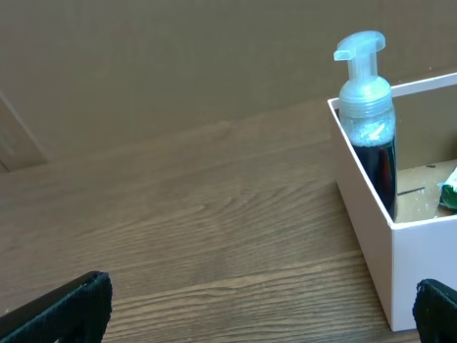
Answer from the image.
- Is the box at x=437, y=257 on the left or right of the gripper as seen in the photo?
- Right
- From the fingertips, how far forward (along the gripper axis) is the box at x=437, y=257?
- Approx. 70mm
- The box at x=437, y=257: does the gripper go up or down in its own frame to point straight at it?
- Down
